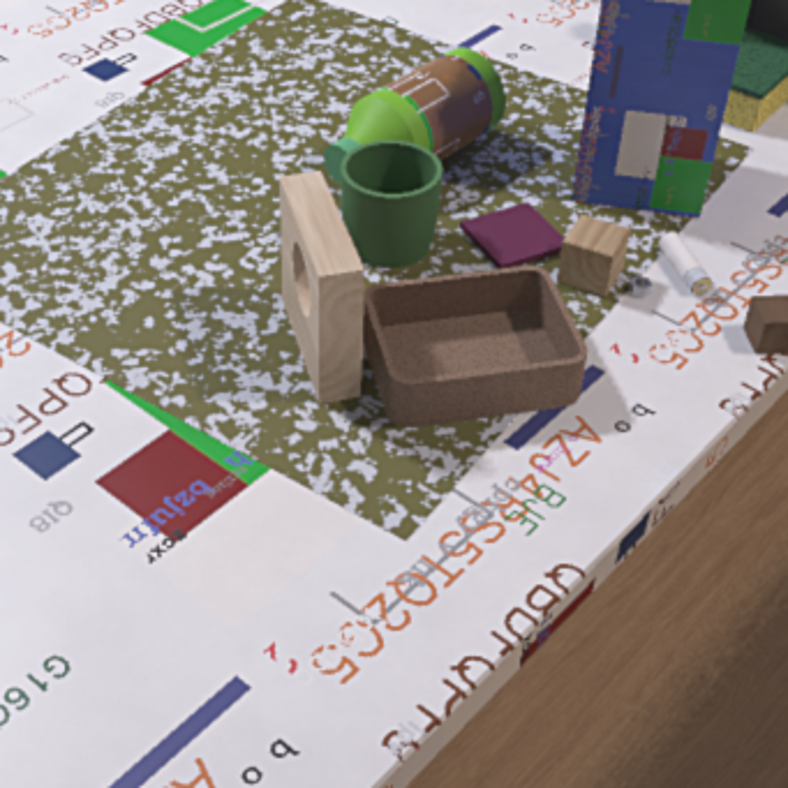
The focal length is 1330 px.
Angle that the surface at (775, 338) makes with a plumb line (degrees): 0
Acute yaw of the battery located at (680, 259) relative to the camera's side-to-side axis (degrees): 74
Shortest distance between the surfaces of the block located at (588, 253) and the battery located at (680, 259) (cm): 3.0
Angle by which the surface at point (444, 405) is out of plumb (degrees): 0
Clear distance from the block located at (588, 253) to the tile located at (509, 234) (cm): 0.5
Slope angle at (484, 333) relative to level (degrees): 0
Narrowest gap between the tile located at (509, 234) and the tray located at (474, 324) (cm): 3.8
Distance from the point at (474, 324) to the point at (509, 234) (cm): 9.5
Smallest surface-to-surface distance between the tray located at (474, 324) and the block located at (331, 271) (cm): 1.1
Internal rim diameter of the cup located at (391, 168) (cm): 5.8
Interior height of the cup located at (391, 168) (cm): 5.6
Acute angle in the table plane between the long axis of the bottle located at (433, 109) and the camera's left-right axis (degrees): 48
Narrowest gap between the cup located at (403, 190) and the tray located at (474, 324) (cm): 5.2
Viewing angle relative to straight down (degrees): 47
